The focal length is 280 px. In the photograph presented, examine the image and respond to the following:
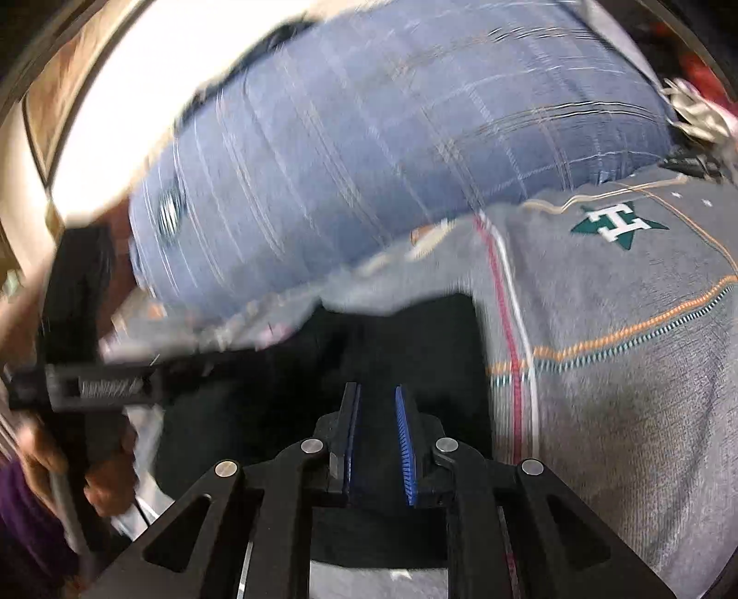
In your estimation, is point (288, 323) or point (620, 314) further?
point (288, 323)

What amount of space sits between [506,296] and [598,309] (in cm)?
7.1

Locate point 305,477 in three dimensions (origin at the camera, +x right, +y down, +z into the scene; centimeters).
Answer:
(-1.9, 4.4, 6.7)

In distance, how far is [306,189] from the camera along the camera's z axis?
0.400m

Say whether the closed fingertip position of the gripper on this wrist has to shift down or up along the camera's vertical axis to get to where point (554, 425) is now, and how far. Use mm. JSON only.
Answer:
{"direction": "down", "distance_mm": 19}

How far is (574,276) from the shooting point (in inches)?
6.88

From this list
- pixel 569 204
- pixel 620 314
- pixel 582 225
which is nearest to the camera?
pixel 620 314

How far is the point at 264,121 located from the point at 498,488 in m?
0.532

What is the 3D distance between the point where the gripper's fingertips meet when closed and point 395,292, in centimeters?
15.5

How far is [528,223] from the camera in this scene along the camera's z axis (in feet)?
0.817

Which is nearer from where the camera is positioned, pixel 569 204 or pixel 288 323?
pixel 569 204

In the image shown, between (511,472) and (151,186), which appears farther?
(151,186)

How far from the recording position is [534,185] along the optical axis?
1.099 ft

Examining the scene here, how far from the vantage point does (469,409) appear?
5.46 inches

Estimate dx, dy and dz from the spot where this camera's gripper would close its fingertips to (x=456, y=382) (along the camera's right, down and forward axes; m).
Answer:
(0.044, 0.000, 0.021)

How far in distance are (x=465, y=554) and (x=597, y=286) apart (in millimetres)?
196

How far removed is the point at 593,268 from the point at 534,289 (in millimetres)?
56

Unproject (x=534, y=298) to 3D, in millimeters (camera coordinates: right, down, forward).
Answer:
(112, -13, 178)

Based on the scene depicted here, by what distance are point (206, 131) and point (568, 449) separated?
0.666 m

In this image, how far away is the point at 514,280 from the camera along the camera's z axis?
0.643 ft

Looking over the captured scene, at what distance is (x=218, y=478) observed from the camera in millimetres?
60

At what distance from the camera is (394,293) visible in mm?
272

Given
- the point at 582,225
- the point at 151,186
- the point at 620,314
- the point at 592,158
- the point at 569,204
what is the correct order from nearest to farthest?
the point at 620,314 < the point at 582,225 < the point at 569,204 < the point at 592,158 < the point at 151,186

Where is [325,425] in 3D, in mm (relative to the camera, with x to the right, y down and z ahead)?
(-17, 37, 91)

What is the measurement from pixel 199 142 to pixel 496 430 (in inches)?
25.00

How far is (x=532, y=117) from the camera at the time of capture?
282 mm

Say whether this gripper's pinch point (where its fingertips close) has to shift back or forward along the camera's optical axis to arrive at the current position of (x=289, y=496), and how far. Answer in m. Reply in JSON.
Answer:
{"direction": "back", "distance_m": 0.072}
